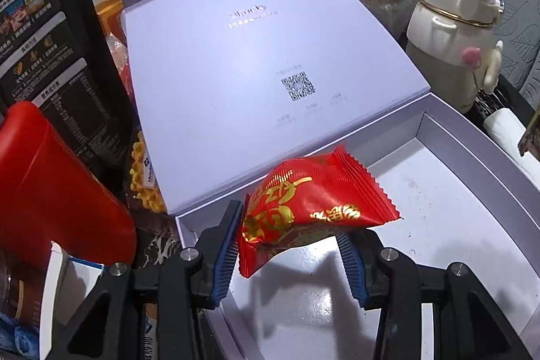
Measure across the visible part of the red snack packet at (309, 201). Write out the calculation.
Actual size ≈ 5.6 cm
Edges: (240, 229), (372, 177)
Size in pixels = √((372 − 240)² + (229 − 177)²) = 142 px
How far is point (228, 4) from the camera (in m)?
0.192
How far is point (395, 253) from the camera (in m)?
0.075
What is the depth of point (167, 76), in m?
0.163
